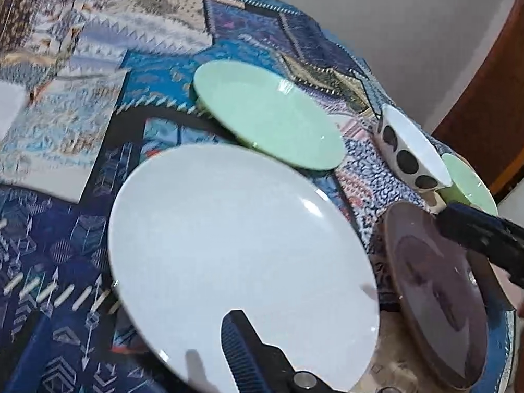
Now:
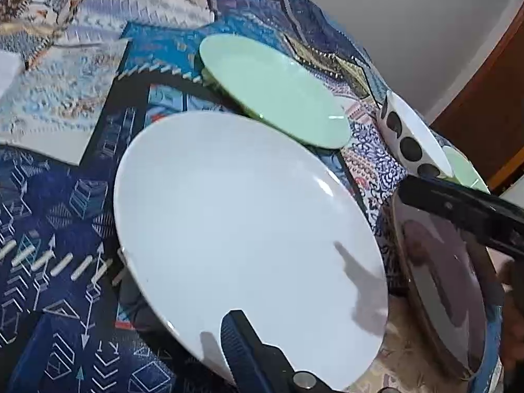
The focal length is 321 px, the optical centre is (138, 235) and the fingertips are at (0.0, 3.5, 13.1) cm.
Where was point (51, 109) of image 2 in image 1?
[54, 146]
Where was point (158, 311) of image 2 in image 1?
[147, 338]
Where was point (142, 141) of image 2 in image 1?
[136, 176]
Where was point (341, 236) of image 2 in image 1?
[332, 257]
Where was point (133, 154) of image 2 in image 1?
[128, 189]
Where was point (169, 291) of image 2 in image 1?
[161, 317]
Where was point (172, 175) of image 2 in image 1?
[164, 209]
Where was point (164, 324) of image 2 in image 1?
[153, 349]
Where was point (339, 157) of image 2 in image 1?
[333, 177]
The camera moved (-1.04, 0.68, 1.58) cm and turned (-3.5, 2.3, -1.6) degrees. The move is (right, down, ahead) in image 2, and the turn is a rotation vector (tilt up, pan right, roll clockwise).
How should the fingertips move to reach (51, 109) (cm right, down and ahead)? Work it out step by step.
Match in image 1: (54, 146)
Lens distortion: too large to triangulate
Depth by eye ≈ 23.9 cm
Right of the camera ≈ -7.0 cm
Down from the camera ≈ -10.2 cm
Offset = (right, down, depth) − fingertips = (-7.0, -10.2, 23.9) − (0.0, 3.5, 13.1) = (-7.0, -13.7, 10.8) cm
Between the fingers? no
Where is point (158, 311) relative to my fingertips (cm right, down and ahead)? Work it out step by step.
Match in image 1: (147, 338)
Lens distortion: small
Without the rotation = (147, 338) rotated by (3.5, -2.3, 1.6) degrees = (132, 317)
Disparity in x = 132 − 158 = -26 px
Pixels from centre = 132 − 138 = -6 px
Depth = (focal length × move right − pixels from centre × move ahead) / disparity = (321 × (-1.04) − (-6) × 1.58) / (-26) = (-333.84 − (-9.48)) / (-26) = -324.36 / (-26) = 12.5 cm
Right of the camera = (x − centre x) × depth / focal length = (158 − 138) × 12.5 / 321 = 0.8 cm
Down from the camera = (y − centre y) × depth / focal length = (311 − 235) × 12.5 / 321 = 3.0 cm
Offset = (right, down, depth) − fingertips = (0.8, 3.0, 12.5) − (0.0, 3.5, 13.1) = (0.8, -0.5, -0.6) cm
Between the fingers? yes
